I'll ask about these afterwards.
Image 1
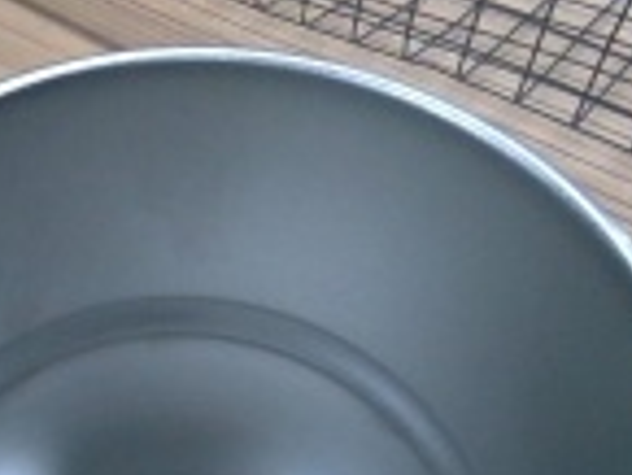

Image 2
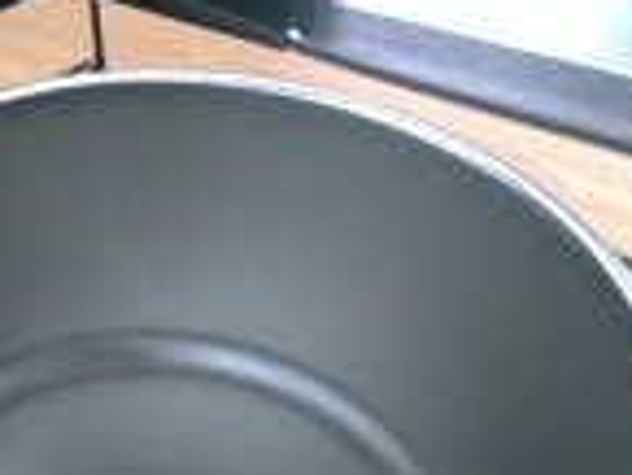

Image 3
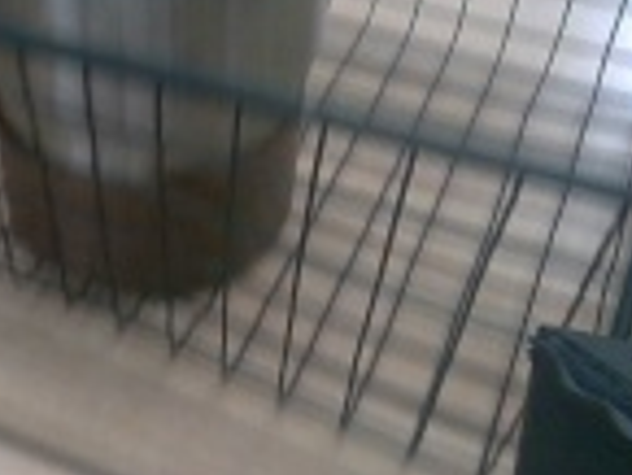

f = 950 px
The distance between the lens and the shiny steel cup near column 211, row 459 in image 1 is 5.0 in.
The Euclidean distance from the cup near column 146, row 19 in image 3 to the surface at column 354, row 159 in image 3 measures 3.6 in.
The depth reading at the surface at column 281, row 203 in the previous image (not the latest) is 4.4 in.
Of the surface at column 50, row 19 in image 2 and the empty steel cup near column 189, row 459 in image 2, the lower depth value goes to the empty steel cup near column 189, row 459 in image 2.
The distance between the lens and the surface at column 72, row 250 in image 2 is 4.4 in.
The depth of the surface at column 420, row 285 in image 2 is 4.1 in.
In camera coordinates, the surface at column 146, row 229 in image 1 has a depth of 4.1 in.
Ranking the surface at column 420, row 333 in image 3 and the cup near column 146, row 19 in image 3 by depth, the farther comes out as the surface at column 420, row 333 in image 3.
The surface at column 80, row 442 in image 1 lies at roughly 4.7 in from the camera.
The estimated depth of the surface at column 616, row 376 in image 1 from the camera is 3.5 in.
